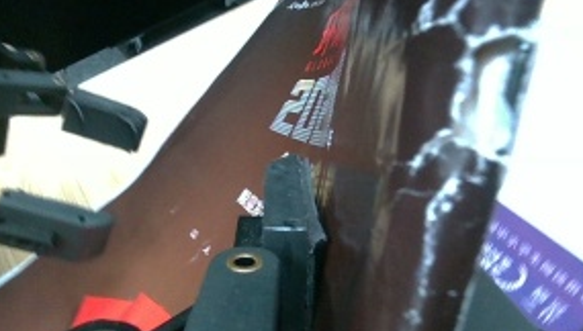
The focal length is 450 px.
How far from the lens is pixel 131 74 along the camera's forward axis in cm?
36.2

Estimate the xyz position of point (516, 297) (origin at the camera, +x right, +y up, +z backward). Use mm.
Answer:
(88, -52, -176)

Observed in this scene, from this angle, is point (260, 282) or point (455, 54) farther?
point (260, 282)

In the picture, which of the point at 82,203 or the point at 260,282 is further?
the point at 82,203

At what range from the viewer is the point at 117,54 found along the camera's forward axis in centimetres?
146.8

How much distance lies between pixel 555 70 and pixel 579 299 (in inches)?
7.28

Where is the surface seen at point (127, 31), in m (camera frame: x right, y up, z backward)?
(-0.503, 0.412, -1.345)

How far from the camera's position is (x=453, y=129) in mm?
45

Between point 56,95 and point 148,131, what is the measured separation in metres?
0.108

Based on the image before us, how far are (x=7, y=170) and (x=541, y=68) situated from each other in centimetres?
37.7

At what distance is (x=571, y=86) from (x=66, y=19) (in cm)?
124.6

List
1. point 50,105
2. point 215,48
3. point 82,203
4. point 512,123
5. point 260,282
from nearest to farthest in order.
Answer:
1. point 512,123
2. point 260,282
3. point 50,105
4. point 82,203
5. point 215,48

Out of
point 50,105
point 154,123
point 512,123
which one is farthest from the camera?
point 154,123

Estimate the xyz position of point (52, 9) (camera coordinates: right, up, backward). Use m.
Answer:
(-0.629, 0.412, -1.142)

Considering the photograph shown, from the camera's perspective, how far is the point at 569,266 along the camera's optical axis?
180 mm

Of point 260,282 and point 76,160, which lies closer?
point 260,282

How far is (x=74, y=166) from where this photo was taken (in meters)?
0.299

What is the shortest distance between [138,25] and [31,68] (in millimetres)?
1244

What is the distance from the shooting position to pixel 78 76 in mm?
1395

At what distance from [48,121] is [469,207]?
0.361 meters

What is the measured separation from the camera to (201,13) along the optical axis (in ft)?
5.027

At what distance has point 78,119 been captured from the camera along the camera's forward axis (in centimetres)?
21.9

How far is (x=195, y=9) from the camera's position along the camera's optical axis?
148.3 cm
